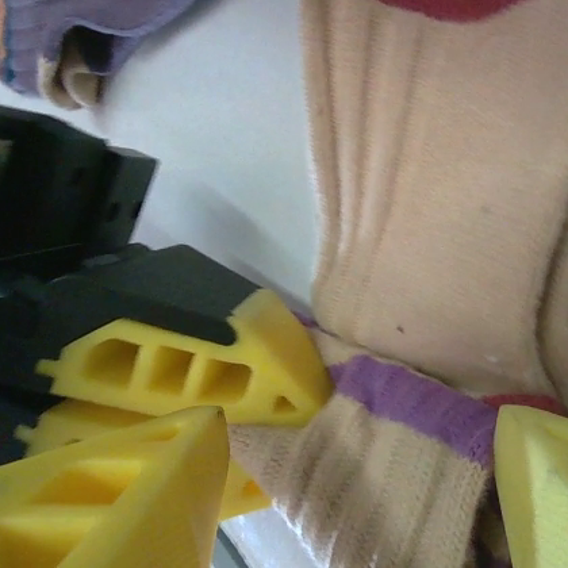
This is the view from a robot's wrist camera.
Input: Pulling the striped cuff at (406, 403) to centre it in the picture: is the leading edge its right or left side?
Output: Left.
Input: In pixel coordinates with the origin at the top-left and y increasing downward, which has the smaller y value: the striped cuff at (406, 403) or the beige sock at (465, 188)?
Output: The beige sock.
